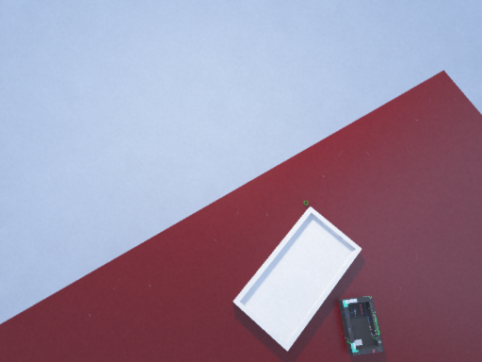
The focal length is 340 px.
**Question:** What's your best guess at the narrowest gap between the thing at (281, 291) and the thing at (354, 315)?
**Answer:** 2.7 cm.

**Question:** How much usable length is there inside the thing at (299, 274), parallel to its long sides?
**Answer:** 23.8 cm.

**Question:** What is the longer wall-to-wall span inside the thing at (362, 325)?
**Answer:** 8.4 cm.

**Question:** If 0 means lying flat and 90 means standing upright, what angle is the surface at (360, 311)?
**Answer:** 0°.

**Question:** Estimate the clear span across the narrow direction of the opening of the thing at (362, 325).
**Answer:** 4.5 cm.

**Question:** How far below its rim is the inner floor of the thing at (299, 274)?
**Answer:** 1.3 cm.

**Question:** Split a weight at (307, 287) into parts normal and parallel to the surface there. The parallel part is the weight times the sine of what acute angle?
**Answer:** 0°.

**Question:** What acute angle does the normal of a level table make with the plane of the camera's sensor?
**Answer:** 73°.

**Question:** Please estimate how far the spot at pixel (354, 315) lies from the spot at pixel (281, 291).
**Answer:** 15.6 cm.

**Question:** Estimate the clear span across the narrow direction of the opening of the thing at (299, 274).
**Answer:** 12.0 cm.

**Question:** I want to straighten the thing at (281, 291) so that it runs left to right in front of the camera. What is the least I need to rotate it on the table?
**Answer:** 49°.

